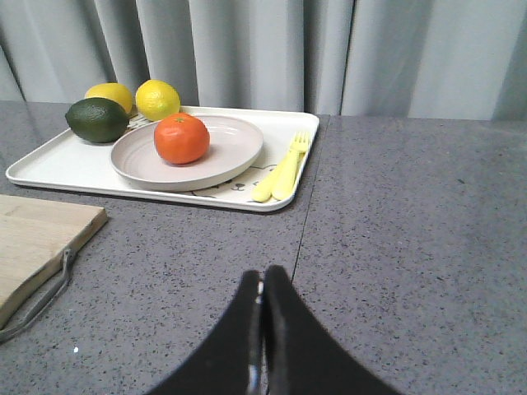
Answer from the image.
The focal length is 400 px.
Question: Sharing only one half of the picture, left or right, which half would mostly leave out the orange @ x=182, y=137? Return JSON.
Answer: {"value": "right"}

Question: If you covered the half of the photo that doesn't show the orange @ x=182, y=137, which half would stay visible, left or right? Return JSON.
Answer: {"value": "left"}

